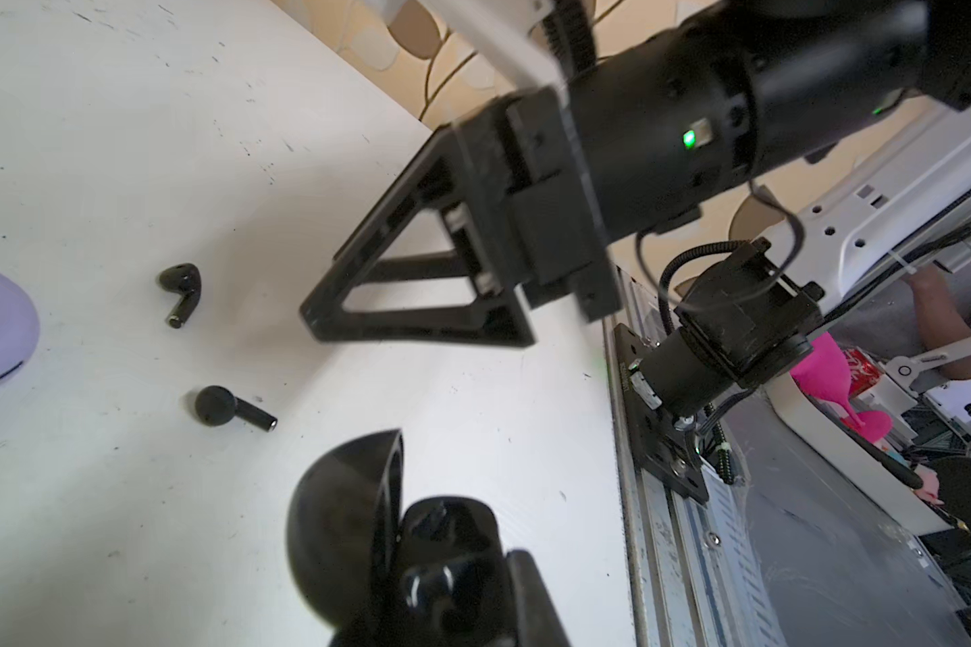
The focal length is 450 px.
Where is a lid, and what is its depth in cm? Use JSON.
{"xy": [348, 497], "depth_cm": 8.1}
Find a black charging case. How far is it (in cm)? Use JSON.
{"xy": [399, 546], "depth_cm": 8.4}
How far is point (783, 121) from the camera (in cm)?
13.5
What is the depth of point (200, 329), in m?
0.208
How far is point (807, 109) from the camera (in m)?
0.133
